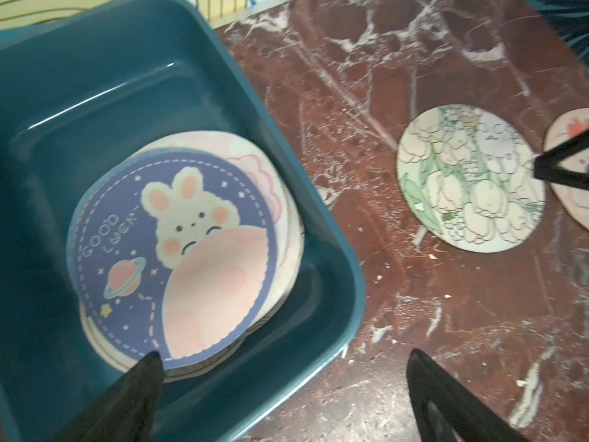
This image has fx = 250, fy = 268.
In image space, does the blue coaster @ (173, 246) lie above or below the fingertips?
Above.
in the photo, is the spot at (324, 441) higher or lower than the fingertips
Lower.
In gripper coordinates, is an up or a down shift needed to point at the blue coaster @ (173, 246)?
Down.
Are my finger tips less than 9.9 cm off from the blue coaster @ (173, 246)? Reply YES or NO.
NO.
